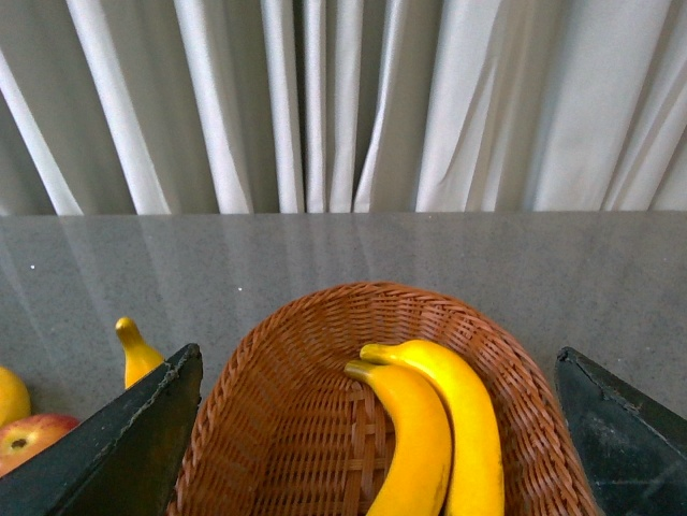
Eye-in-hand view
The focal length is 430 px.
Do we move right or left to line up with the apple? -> left
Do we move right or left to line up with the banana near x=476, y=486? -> right
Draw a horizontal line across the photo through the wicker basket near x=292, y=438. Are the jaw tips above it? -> yes
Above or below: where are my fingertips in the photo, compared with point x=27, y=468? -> above
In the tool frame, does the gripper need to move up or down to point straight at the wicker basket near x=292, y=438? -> down
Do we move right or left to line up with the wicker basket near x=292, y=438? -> left
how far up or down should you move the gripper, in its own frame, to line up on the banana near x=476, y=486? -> down: 17.5 cm
